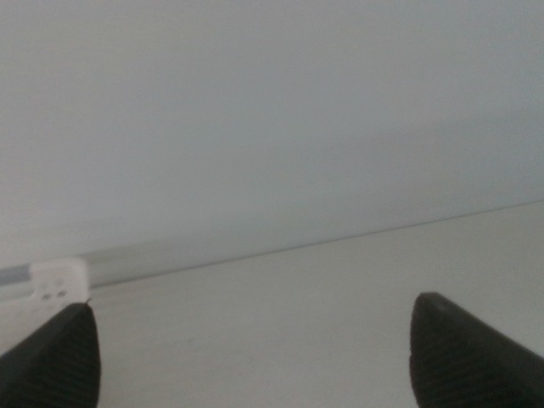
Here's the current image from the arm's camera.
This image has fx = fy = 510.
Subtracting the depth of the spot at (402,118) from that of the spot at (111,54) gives -16 centimeters.
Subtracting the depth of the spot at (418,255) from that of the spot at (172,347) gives -13 centimeters.
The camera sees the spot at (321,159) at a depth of 66 centimeters.
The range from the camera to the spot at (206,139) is 59 centimeters.
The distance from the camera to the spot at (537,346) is 62 centimeters.
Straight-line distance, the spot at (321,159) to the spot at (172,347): 30 centimeters.
